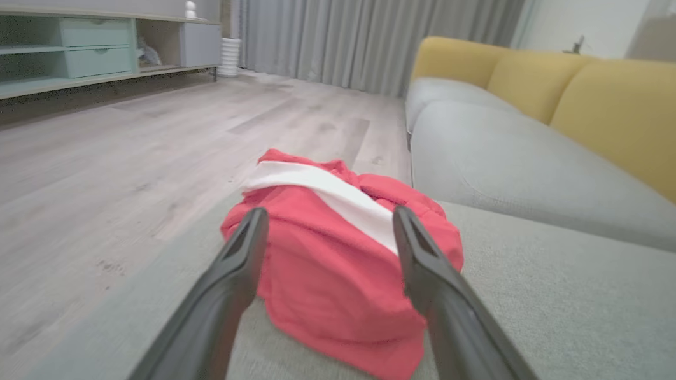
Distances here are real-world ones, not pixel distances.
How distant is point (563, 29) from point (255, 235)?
2.94 meters

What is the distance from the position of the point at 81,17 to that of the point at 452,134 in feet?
6.12

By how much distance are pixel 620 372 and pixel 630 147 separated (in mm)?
1067

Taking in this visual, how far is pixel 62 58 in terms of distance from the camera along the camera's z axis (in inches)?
58.00

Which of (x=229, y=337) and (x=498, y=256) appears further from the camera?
(x=498, y=256)

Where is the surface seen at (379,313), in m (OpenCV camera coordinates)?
(0.026, 0.077, 0.192)

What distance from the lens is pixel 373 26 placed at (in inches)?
134.35

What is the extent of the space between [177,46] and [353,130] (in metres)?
1.47

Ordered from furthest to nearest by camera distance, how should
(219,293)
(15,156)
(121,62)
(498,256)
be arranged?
(121,62) > (15,156) > (498,256) > (219,293)

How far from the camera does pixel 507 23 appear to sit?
3205 mm

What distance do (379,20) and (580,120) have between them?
2672 millimetres

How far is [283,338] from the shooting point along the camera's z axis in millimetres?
223

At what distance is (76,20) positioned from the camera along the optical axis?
1470mm

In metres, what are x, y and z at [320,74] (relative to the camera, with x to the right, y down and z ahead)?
(-0.208, -1.382, 3.708)

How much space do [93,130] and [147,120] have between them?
0.917 ft

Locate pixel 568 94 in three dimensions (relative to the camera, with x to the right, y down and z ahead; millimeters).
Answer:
(1058, -439, 1423)

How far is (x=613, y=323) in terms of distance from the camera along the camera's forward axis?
0.890 feet

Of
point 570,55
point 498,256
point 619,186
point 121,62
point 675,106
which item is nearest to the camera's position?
point 498,256

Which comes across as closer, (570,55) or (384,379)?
(384,379)

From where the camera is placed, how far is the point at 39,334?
573 mm

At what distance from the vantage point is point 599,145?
3.663ft

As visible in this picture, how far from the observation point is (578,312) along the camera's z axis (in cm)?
27.9

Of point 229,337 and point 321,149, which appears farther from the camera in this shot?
point 321,149
